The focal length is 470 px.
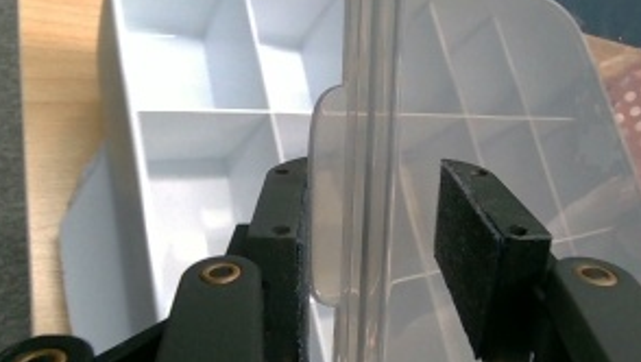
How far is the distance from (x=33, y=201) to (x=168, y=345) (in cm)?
19.4

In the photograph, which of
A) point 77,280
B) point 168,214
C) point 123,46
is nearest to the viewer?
point 123,46

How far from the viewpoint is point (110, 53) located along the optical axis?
0.175 m

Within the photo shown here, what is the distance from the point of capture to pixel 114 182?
0.199 meters

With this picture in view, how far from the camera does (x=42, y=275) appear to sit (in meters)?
0.208

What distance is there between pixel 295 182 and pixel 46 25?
0.707ft

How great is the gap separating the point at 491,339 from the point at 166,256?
0.170m

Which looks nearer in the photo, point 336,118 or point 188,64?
point 336,118

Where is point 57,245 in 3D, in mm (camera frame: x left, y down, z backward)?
(119, 29, -214)

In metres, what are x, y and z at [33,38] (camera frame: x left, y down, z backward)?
(0.144, -0.072, -0.241)

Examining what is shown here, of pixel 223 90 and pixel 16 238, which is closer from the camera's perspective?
pixel 223 90

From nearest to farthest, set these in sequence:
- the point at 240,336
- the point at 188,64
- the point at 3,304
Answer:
the point at 240,336, the point at 188,64, the point at 3,304

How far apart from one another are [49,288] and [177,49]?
0.441ft

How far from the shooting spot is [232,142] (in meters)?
0.224

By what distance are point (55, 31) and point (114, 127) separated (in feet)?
0.339

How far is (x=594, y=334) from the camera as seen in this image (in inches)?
2.37

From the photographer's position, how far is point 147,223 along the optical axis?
14.3 centimetres

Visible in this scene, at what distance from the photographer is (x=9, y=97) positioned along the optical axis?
0.836 m

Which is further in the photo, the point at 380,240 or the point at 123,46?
the point at 123,46

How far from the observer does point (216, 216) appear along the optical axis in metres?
0.236

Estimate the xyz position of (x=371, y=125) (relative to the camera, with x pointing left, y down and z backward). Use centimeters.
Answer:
(-1.1, -1.2, -10.1)

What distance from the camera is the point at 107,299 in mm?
201

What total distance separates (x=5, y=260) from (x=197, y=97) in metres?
0.685
